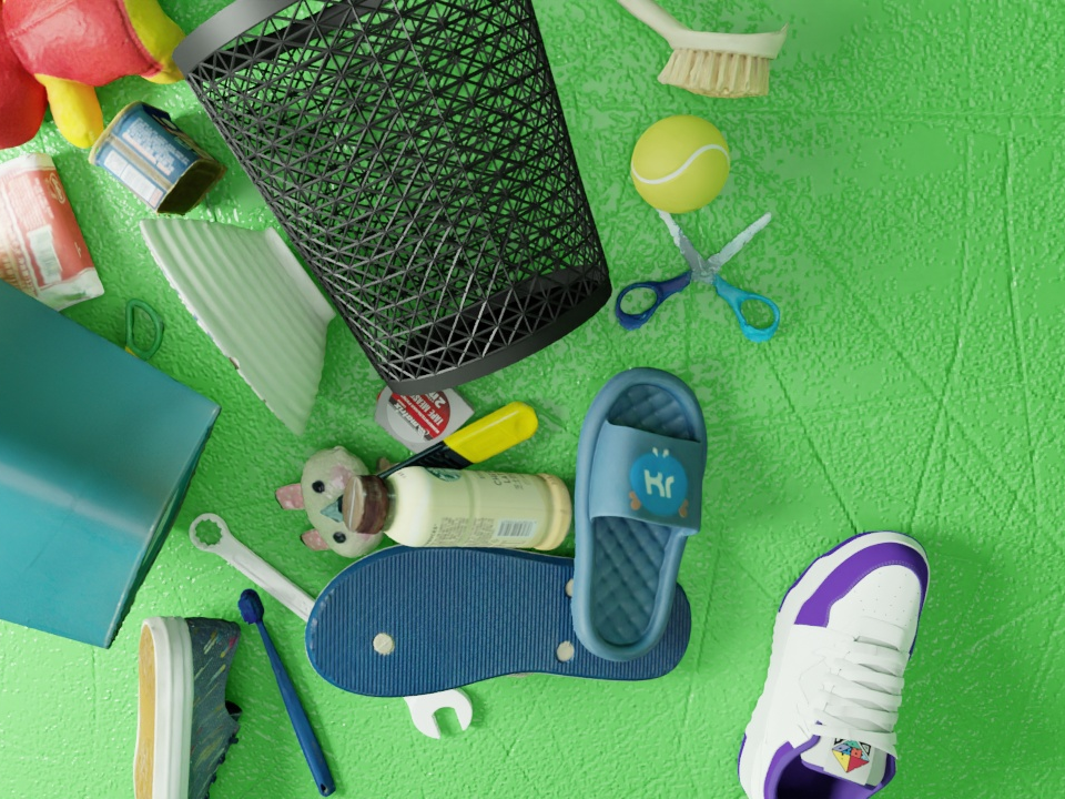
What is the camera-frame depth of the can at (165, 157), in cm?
70.5
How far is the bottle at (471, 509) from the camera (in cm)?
72.4
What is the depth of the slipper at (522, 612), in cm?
77.4
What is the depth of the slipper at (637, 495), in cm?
72.8
